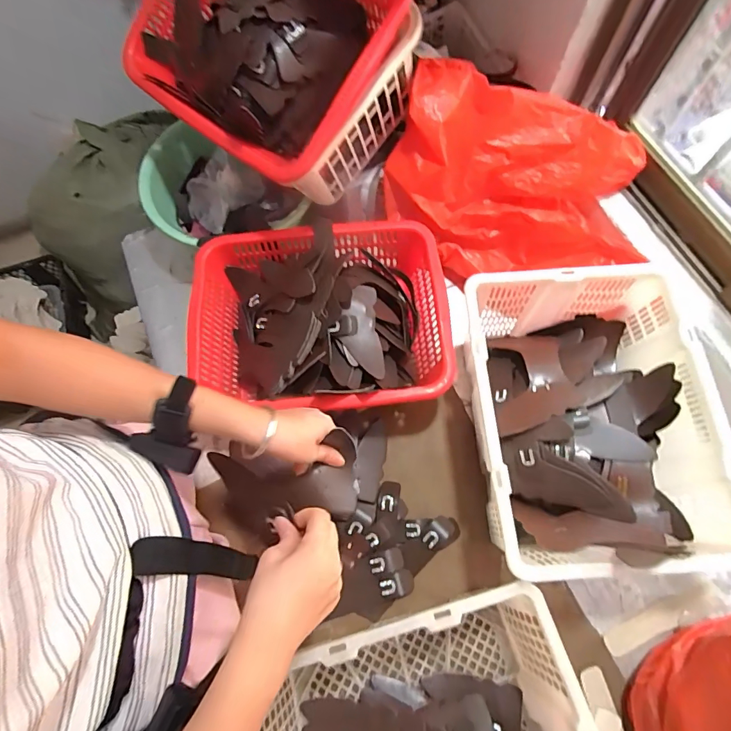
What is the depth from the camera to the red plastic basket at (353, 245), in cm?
70.5
